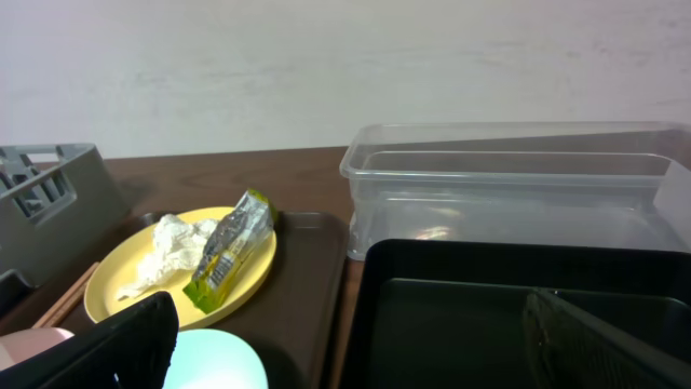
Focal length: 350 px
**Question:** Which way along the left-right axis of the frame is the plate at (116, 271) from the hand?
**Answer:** left

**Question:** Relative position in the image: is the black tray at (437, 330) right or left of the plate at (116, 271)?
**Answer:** right

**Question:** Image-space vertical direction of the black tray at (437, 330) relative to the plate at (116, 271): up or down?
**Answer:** down

